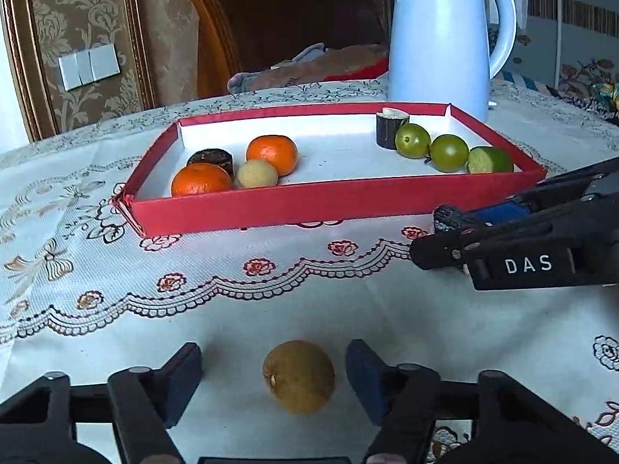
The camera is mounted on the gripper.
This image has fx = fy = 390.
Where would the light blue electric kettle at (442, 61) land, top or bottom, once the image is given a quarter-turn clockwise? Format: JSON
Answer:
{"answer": "bottom"}
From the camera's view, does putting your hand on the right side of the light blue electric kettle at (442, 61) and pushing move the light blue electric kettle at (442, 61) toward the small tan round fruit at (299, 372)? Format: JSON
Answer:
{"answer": "yes"}
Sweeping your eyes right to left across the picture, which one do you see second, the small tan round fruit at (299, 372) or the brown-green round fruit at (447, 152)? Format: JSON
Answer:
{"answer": "the small tan round fruit"}
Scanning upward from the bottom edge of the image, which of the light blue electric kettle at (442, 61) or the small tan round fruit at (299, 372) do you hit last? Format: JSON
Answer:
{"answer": "the light blue electric kettle"}
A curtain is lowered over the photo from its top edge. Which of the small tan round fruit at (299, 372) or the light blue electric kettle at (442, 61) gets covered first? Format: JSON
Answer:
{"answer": "the light blue electric kettle"}
